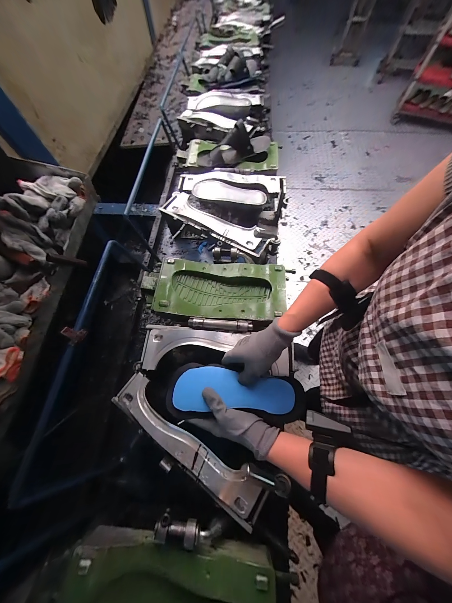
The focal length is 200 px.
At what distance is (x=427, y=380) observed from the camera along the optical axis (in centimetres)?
19.2

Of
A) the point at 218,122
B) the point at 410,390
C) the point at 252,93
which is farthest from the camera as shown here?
the point at 252,93

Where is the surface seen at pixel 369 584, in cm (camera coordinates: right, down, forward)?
(30.5, 59.9, 42.6)

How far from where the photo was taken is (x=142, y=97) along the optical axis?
1658 millimetres

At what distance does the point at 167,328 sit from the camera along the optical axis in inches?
20.33

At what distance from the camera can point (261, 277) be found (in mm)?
569

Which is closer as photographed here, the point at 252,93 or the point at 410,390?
the point at 410,390

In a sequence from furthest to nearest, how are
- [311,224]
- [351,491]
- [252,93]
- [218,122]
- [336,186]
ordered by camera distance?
[336,186] → [311,224] → [252,93] → [218,122] → [351,491]

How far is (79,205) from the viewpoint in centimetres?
55.8

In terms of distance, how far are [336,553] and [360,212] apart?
2.193 metres

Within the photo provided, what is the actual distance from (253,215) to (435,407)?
2.725 feet

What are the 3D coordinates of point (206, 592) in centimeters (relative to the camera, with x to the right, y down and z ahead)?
(-3.1, 47.1, 32.5)

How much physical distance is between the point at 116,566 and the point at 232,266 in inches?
25.12

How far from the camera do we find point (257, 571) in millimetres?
333

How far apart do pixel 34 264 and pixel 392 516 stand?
81.6cm

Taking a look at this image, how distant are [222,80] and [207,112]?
0.299 m

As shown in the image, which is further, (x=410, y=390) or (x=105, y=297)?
(x=105, y=297)

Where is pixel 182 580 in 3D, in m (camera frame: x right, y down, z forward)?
(-0.072, 0.465, 0.334)

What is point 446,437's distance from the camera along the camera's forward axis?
0.177 meters

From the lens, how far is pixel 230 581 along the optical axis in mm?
329

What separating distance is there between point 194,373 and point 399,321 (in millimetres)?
369

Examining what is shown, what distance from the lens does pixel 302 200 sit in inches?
77.03

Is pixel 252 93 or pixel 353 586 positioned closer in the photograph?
pixel 353 586
